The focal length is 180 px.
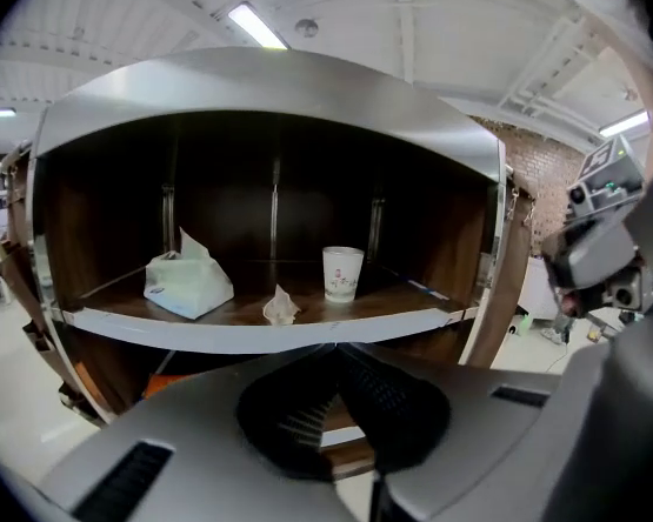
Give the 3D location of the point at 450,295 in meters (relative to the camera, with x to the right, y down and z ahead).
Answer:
(0.260, 0.074, 0.328)

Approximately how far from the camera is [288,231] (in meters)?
0.531

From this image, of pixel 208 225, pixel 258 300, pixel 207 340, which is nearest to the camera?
pixel 207 340

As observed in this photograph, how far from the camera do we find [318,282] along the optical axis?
1.228 feet

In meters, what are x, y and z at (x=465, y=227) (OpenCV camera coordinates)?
(0.263, -0.063, 0.285)

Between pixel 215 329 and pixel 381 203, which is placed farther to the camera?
pixel 381 203

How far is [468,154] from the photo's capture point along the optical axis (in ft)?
0.599

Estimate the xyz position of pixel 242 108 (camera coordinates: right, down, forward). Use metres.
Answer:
(-0.071, -0.131, 0.115)

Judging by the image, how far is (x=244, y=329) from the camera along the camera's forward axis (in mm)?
178

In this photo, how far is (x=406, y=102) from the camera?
147 millimetres

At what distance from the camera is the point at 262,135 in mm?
177

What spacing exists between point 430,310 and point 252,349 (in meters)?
0.277

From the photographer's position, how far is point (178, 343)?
0.501 feet

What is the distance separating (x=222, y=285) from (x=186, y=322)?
0.073m

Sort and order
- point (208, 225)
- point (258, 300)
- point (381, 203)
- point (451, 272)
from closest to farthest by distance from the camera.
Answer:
point (258, 300), point (451, 272), point (208, 225), point (381, 203)

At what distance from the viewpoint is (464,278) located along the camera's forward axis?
294 mm

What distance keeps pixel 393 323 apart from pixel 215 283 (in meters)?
0.255

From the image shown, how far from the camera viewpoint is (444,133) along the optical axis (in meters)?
0.166

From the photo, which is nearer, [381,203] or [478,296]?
[478,296]

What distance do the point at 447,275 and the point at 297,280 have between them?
32.3cm

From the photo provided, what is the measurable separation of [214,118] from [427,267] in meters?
0.461

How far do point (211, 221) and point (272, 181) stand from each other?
0.219 meters

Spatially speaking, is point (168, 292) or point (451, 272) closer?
point (168, 292)
